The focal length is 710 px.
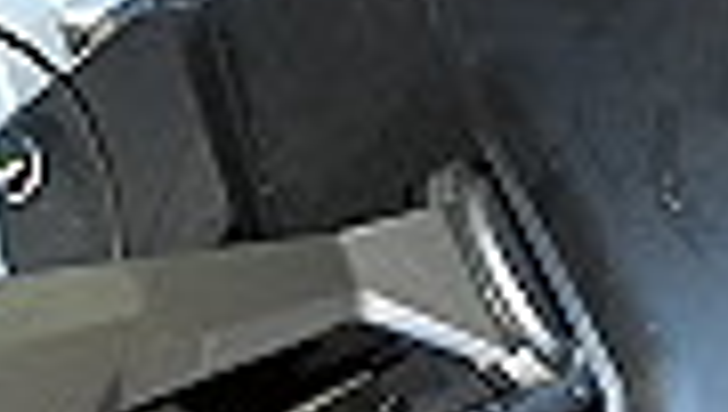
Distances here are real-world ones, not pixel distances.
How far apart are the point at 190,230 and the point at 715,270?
0.354 metres

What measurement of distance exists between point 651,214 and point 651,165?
2.7 centimetres

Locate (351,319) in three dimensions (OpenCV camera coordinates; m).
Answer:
(-0.004, 0.042, 0.267)

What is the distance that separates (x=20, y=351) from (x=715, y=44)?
35.8 cm

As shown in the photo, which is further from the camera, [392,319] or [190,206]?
[190,206]

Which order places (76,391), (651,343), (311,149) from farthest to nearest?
(311,149) > (651,343) > (76,391)

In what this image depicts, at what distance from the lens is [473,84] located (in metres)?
0.433

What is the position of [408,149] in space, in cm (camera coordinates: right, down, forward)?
(3.1, -3.8, 47.7)

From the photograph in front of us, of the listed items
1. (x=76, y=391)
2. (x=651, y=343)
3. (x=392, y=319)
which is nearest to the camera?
(x=76, y=391)

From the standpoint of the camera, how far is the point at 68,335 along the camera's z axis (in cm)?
16.3

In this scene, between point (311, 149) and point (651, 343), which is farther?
point (311, 149)

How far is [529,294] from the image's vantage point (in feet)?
1.111

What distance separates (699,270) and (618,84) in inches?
4.46

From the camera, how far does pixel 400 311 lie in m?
0.276

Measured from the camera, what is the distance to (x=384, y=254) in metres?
0.284

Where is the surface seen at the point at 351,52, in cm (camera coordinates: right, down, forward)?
(-0.8, -11.2, 51.5)

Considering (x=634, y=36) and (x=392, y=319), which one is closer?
(x=392, y=319)

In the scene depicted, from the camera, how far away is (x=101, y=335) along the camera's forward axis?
0.170 m

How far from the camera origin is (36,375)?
15.3 centimetres

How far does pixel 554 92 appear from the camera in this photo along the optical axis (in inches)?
16.04

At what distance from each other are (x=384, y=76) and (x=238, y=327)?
31.8 cm

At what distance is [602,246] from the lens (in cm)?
38.6

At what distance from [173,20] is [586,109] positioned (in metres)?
0.331
